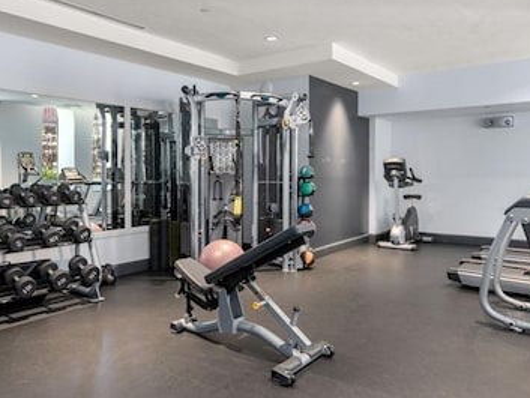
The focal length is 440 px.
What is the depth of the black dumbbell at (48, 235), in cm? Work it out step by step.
Opposite edges: (33, 235), (60, 235)
Real size ~ 26.6 cm
Apparent size = 60 - 33 = 27 px
Distance from the camera = focal length * real size / apparent size = 440 * 26.6 / 27 = 433.5 cm
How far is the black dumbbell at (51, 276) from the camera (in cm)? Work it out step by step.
Opposite edges: (35, 265), (68, 286)
Real size ~ 36.4 cm
Apparent size = sqrt((68 - 35)**2 + (286 - 265)**2) = 39 px
Distance from the camera = focal length * real size / apparent size = 440 * 36.4 / 39 = 410.7 cm
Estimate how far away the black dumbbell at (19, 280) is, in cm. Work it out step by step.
Opposite edges: (7, 266), (32, 295)
Real size ~ 33.8 cm
Apparent size = sqrt((32 - 7)**2 + (295 - 266)**2) = 38 px
Distance from the camera = focal length * real size / apparent size = 440 * 33.8 / 38 = 391.4 cm
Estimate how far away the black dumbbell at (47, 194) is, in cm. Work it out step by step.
Opposite edges: (31, 186), (61, 203)
Real size ~ 34.9 cm
Apparent size = sqrt((61 - 31)**2 + (203 - 186)**2) = 34 px
Distance from the camera = focal length * real size / apparent size = 440 * 34.9 / 34 = 451.6 cm
